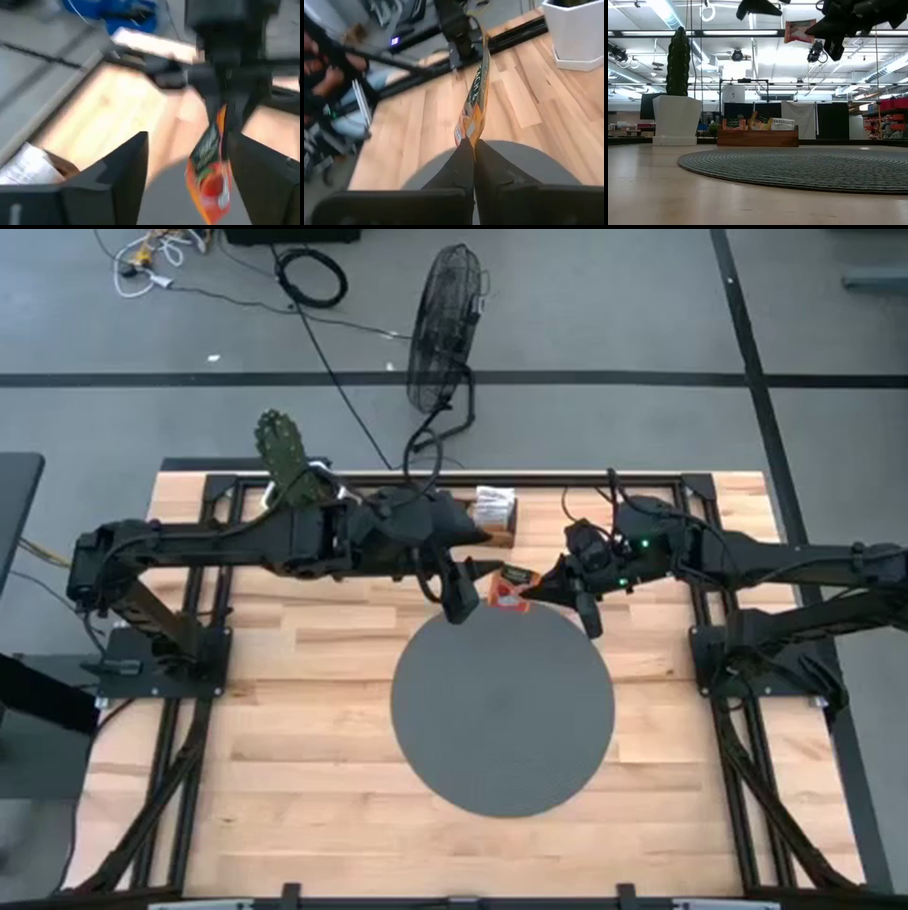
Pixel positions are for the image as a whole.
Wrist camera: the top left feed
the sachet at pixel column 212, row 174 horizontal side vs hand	right
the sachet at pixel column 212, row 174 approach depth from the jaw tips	4.0 cm
